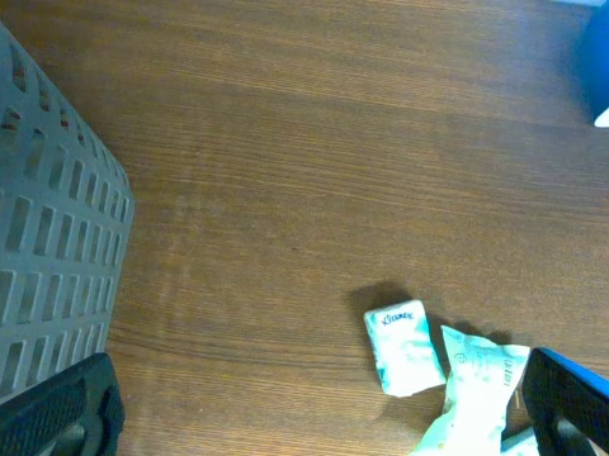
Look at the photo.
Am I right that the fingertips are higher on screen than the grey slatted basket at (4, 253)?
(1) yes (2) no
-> 2
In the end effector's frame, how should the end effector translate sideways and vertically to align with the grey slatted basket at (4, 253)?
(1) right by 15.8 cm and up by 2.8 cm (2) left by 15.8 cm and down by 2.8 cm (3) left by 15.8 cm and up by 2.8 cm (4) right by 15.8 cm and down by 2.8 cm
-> 2
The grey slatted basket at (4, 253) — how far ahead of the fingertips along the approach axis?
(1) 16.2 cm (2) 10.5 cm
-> 2
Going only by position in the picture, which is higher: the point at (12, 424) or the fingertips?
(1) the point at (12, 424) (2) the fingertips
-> 2
